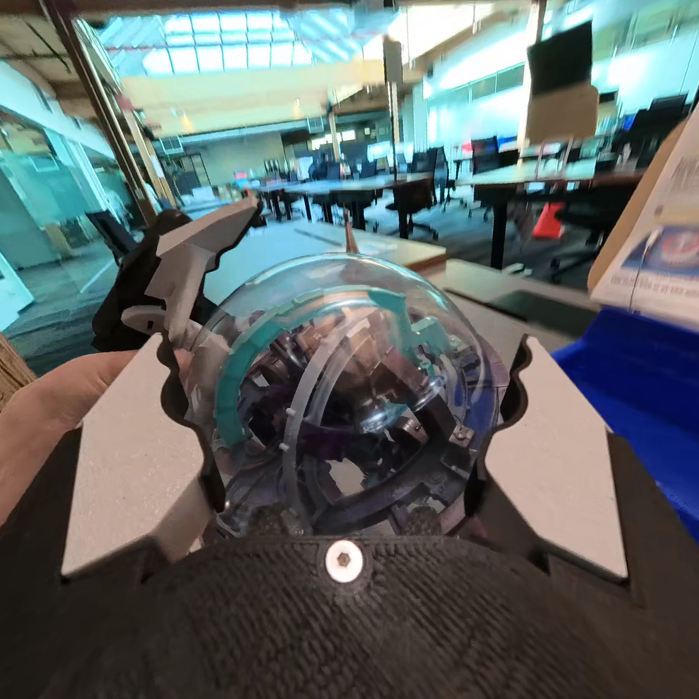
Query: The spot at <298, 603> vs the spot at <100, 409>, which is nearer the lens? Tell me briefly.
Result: Pretty sure it's the spot at <298, 603>.
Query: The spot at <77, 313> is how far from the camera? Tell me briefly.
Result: I'd say 3.640 m.
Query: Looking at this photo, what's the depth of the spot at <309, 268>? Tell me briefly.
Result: Roughly 0.142 m.
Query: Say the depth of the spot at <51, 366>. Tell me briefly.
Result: Estimated at 2.494 m.
